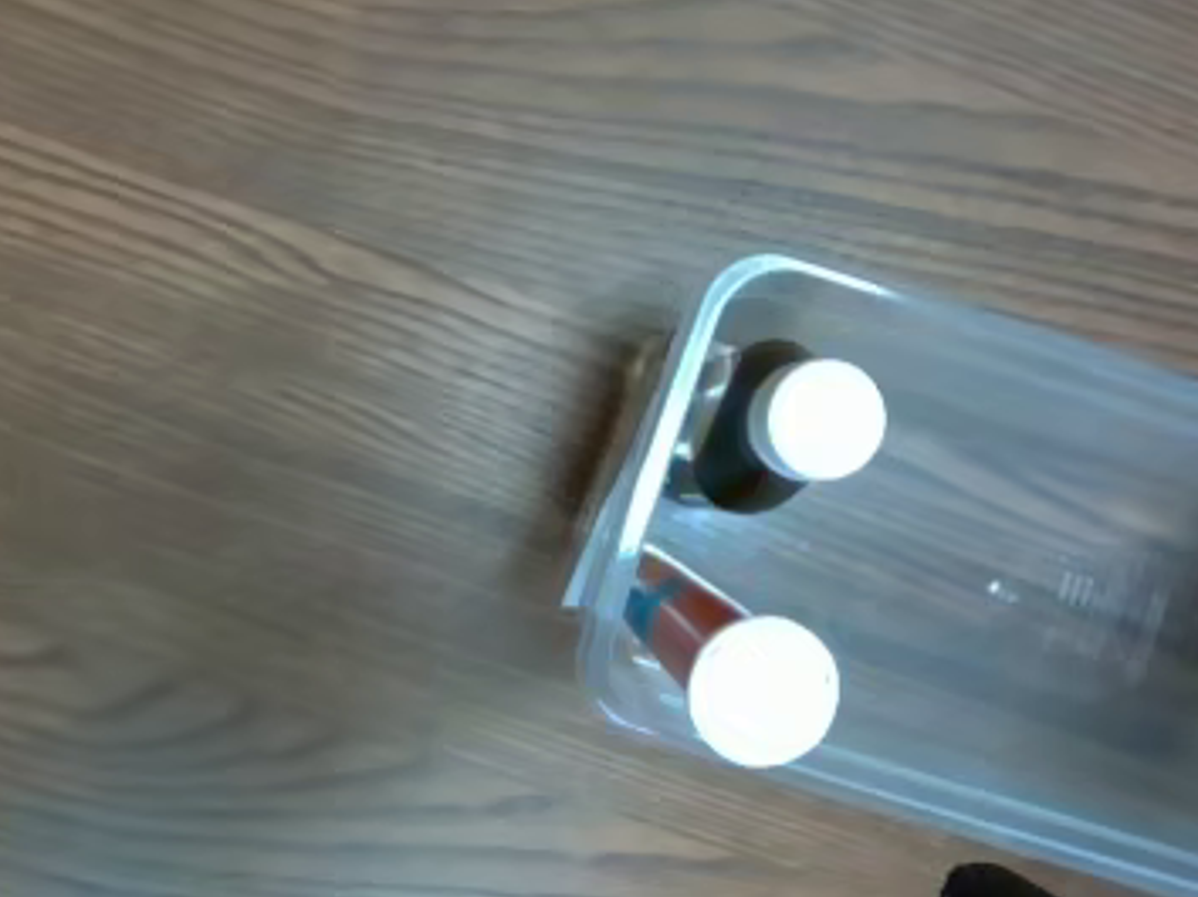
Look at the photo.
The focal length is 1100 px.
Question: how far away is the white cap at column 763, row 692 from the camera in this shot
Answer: 24.6 centimetres

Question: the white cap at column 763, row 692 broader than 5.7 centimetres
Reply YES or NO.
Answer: NO

